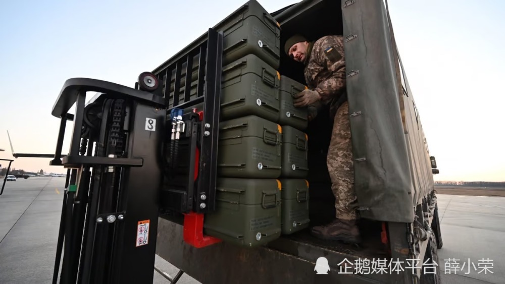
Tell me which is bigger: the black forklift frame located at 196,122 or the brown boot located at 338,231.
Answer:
black forklift frame
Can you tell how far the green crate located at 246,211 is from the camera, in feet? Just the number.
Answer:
4.9
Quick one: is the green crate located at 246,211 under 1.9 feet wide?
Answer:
yes
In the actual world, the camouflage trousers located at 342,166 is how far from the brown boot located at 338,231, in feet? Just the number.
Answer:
1.4
